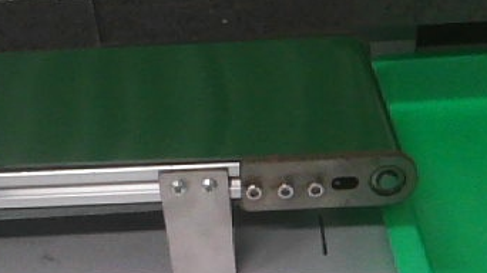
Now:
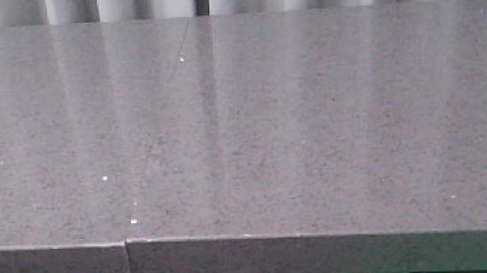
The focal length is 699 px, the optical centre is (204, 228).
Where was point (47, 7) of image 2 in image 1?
out of view
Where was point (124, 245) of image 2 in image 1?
out of view
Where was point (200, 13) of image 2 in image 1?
out of view
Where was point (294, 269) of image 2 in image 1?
[284, 25]
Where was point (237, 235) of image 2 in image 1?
out of view
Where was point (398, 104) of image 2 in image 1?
out of view
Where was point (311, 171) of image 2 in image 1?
out of view
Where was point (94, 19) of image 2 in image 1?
out of view
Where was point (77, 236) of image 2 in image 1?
out of view
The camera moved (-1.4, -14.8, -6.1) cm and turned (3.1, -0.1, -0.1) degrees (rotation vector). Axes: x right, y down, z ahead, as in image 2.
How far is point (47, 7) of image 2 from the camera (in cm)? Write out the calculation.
In image 1: out of view, so can't triangulate
Depth ≈ 109.1 cm
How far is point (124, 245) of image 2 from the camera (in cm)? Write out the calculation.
In image 1: out of view, so can't triangulate
Depth ≈ 55.5 cm
